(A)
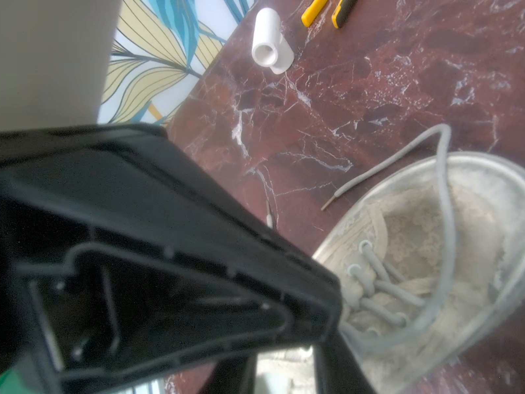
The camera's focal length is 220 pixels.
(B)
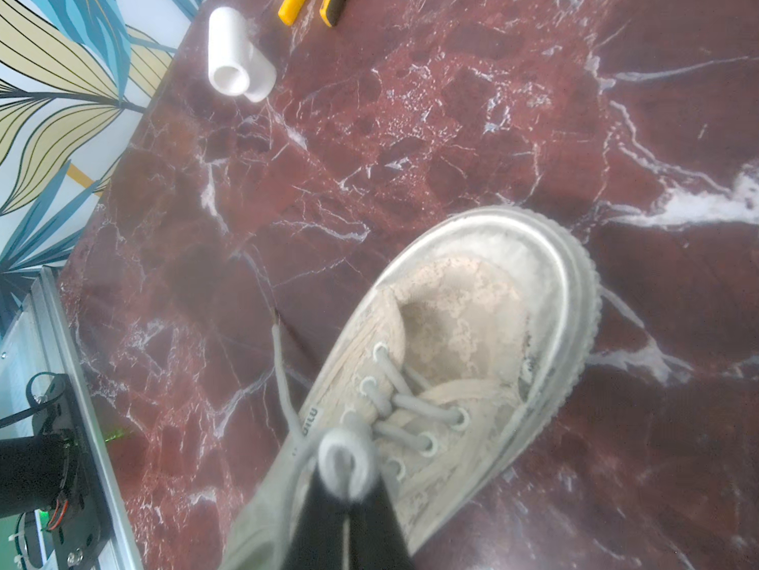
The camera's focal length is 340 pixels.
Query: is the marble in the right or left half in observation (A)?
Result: Right.
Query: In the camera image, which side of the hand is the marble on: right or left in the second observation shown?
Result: Right.
